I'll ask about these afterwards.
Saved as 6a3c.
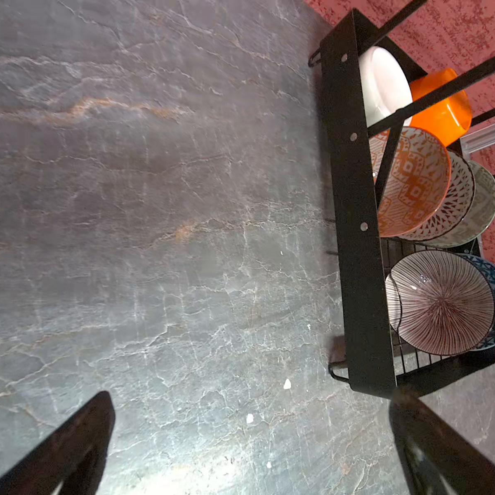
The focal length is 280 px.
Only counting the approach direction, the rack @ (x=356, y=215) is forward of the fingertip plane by 0.212 metres.
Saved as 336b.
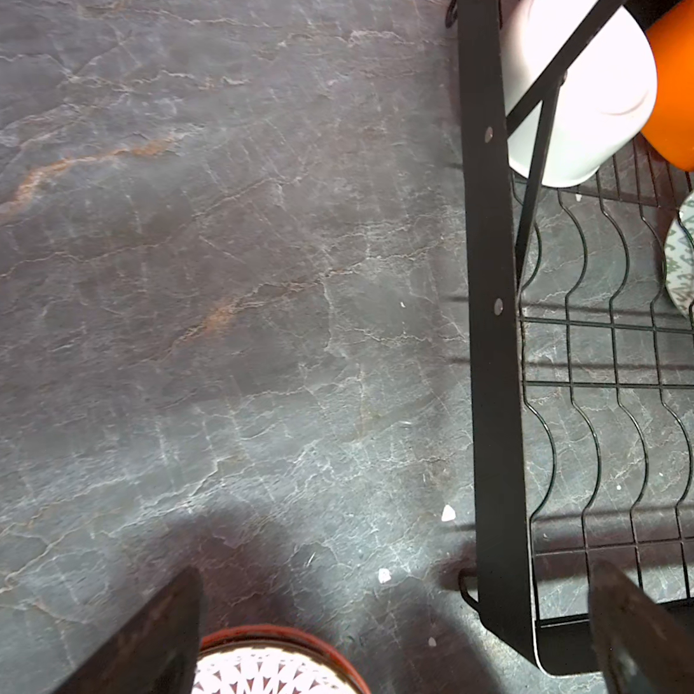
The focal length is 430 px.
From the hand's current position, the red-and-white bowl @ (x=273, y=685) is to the left.
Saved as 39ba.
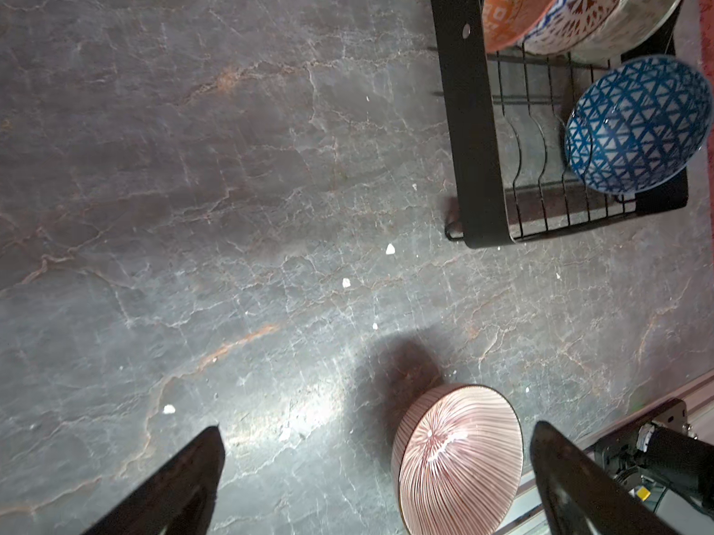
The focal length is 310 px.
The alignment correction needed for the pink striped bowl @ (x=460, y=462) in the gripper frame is 0.075 metres to the right and 0.180 metres down.
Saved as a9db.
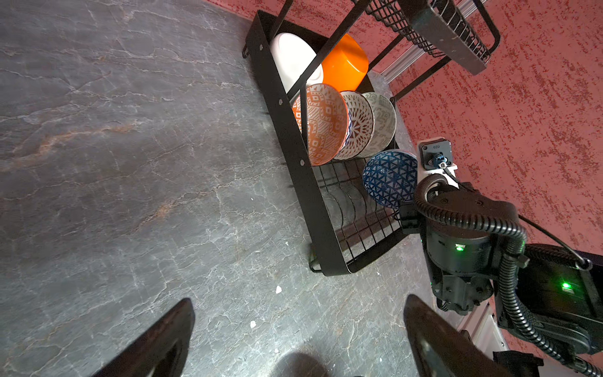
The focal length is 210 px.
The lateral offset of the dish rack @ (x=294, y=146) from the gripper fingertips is 0.003 metres to the left.
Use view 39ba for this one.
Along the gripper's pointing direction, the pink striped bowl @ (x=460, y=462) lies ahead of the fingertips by 0.108 metres.
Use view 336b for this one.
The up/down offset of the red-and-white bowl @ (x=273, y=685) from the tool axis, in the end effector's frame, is 0.087 metres down.
